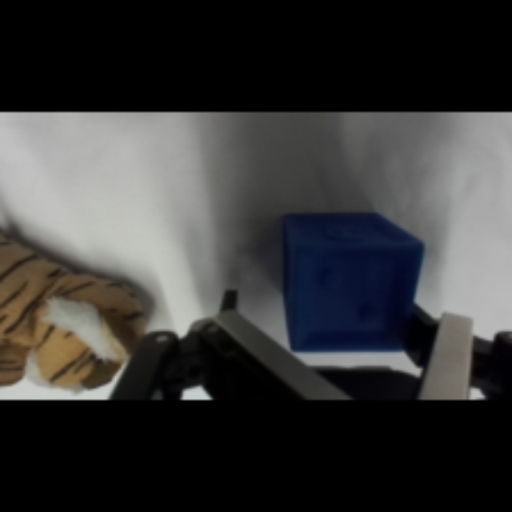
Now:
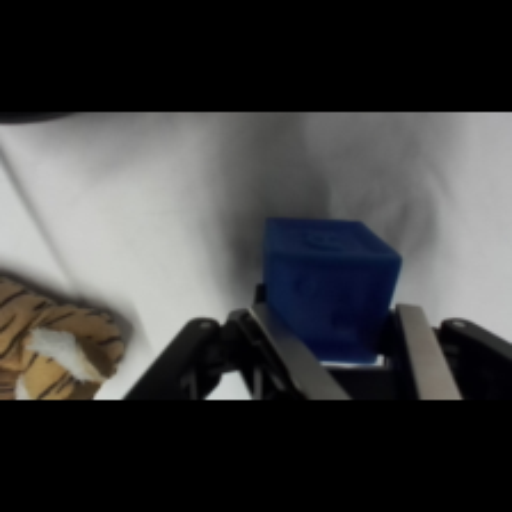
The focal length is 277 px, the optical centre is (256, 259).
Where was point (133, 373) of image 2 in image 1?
hidden
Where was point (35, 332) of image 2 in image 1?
[51, 302]
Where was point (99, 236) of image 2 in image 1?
[123, 196]
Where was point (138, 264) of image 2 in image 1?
[166, 230]
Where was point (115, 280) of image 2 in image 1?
[139, 248]
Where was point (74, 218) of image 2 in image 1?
[95, 173]
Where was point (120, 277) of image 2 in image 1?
[144, 245]
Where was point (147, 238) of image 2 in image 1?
[179, 201]
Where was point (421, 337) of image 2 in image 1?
on the gripper
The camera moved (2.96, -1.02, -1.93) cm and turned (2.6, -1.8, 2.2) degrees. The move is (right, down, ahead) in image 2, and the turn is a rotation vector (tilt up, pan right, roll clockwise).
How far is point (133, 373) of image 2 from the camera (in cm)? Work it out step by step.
In image 1: hidden, so can't triangulate
Depth ≈ 20.5 cm
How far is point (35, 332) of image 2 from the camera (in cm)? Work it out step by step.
In image 1: (51, 302)
Lens distortion: small
With the camera's turn undone = (51, 302) rotated by (-2.6, 1.8, -2.2) degrees = (64, 321)
Parallax in x = 64 - 35 = 29 px
Pixels from centre = 64 - 256 = -192 px
Depth = (focal length × move right - pixels from centre × move ahead) / parallax = (277 × 2.96 - (-192) × (-1.93)) / 29 = (819.92 - 370.56) / 29 = 449.36 / 29 = 15.5 cm
